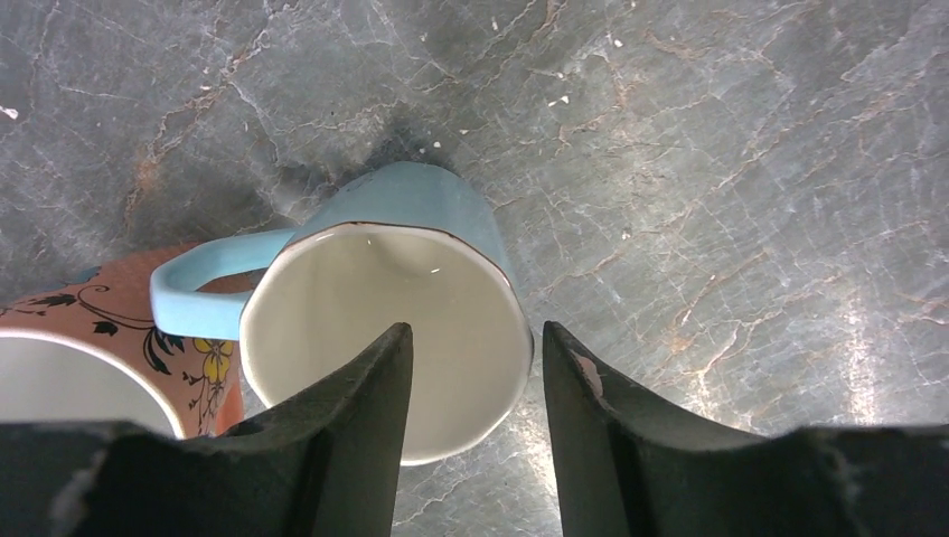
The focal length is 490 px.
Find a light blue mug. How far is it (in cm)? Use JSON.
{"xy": [393, 257], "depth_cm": 23.6}
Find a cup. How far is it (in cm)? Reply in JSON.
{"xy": [93, 366], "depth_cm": 14.8}
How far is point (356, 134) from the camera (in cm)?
21.8
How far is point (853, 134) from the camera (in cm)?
22.8
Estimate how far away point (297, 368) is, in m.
0.153
